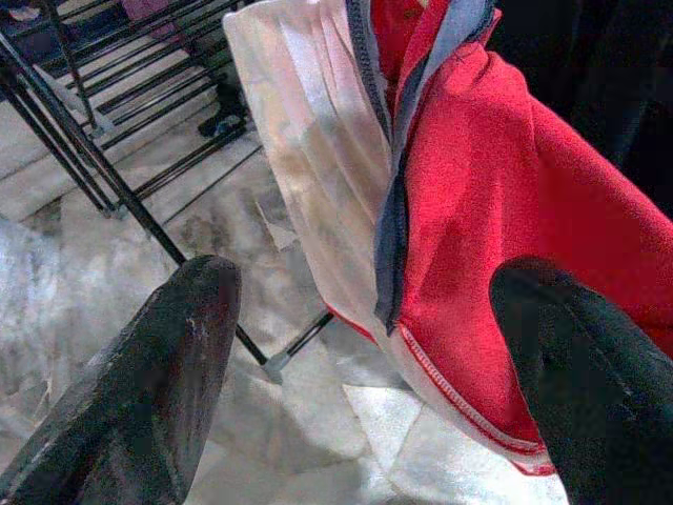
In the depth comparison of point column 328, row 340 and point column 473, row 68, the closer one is point column 473, row 68.
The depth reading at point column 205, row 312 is 7.5 centimeters.
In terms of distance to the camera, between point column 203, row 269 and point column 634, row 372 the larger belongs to point column 203, row 269.
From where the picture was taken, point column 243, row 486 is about 71.6 centimeters away.
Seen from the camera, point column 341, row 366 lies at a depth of 82.9 centimeters.
